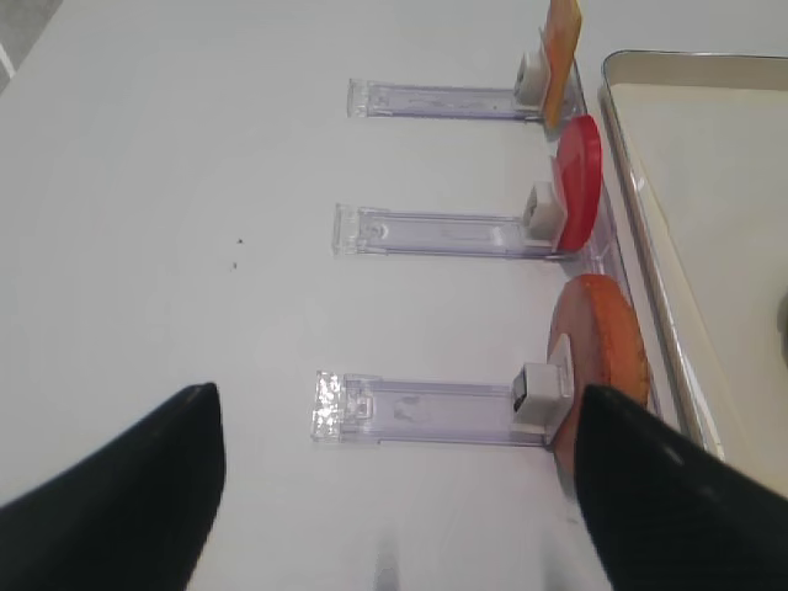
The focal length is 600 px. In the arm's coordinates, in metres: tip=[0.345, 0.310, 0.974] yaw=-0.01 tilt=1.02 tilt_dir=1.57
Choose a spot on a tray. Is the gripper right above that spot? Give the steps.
Tray: at (696, 122)
Spot straight below the gripper: (401, 587)
Offset right in the image ≈ 0.234 m
Offset up in the image ≈ 0.323 m
Image right, in the arm's axes = (cos(yaw), sin(yaw)) = (cos(-0.01), sin(-0.01)) = (1.000, -0.010)
Image up, in the arm's axes = (-sin(yaw), cos(yaw)) = (0.010, 1.000)
Move = offset right · image right + offset up · image up = 0.234 · (1.000, -0.010) + 0.323 · (0.010, 1.000) = (0.237, 0.321) m
Goal = tip + move = (0.345, 0.310) + (0.237, 0.321) = (0.582, 0.631) m
Distance to move = √(0.237² + 0.321²) = 0.399 m
Lined up (within 0.02 m)? 0.399 ≥ 0.02, so no
